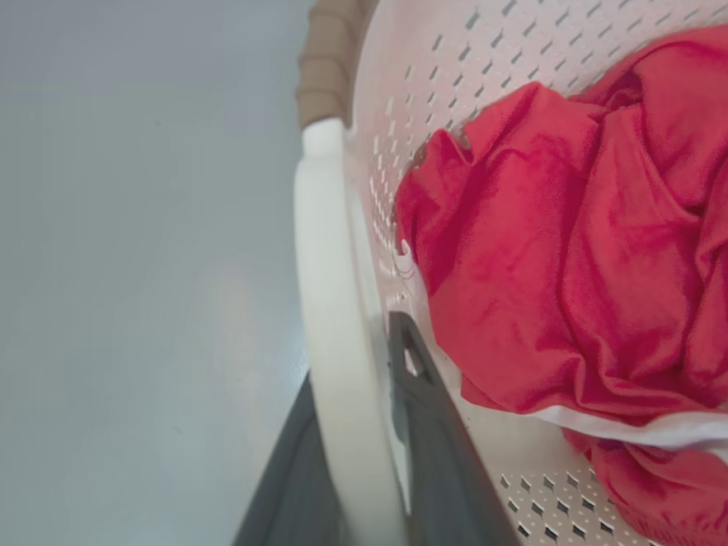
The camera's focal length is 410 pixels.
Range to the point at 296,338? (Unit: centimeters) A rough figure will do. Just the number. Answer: 22
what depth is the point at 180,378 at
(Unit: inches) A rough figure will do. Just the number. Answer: 9
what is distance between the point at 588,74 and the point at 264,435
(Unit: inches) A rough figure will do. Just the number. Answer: 9
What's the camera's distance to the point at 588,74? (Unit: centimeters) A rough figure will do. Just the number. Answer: 17
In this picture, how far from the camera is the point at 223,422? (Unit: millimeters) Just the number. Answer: 222
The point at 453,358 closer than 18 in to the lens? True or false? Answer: True.
